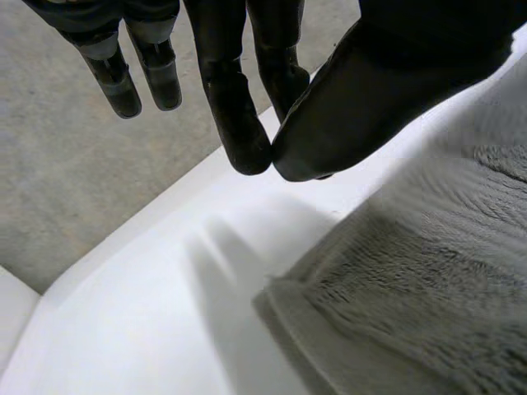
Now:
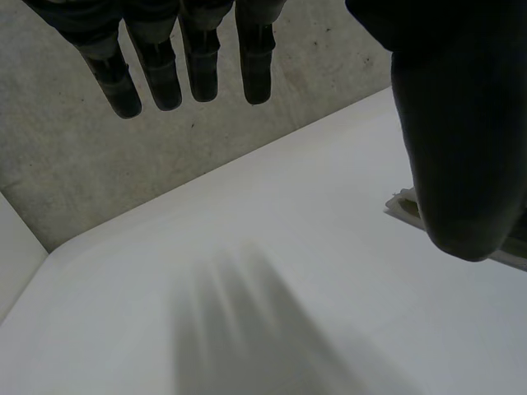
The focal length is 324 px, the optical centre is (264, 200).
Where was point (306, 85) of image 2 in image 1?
[305, 22]
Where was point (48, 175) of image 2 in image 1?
[15, 199]
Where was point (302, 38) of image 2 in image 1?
out of view
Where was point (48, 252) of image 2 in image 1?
[41, 293]
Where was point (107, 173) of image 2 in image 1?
[89, 180]
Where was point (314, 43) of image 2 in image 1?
out of view
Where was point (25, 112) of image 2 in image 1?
out of view
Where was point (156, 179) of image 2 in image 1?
[152, 175]
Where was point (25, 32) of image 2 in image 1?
out of view
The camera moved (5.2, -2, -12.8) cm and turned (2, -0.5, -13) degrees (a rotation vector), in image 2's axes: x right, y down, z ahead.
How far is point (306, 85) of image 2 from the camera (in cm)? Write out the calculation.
Match in image 1: (305, 22)
Lens distortion: small
With the camera's turn undone = (305, 22) rotated by (-2, 0.5, 13) degrees = (344, 50)
Parallax in x = 344 − 306 = 38 px
Pixels from centre = 344 − 264 = 80 px
Depth = (focal length × move right − pixels from centre × move ahead) ÷ parallax = (324 × 5.2 − 80 × (-12.8)) ÷ 38 = (1684.8 − (-1024)) ÷ 38 = 2708.8 ÷ 38 = 71.3 cm
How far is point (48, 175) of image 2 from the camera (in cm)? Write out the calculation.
Match in image 1: (15, 199)
Lens distortion: small
With the camera's turn undone = (15, 199) rotated by (-2, 0.5, 13) degrees = (25, 155)
Parallax in x = 25 − 48 = -23 px
Pixels from centre = 25 − 264 = -239 px
Depth = (focal length × move right − pixels from centre × move ahead) ÷ parallax = (324 × 5.2 − (-239) × (-12.8)) ÷ (-23) = (1684.8 − 3059.2) ÷ (-23) = -1374.4 ÷ (-23) = 59.8 cm
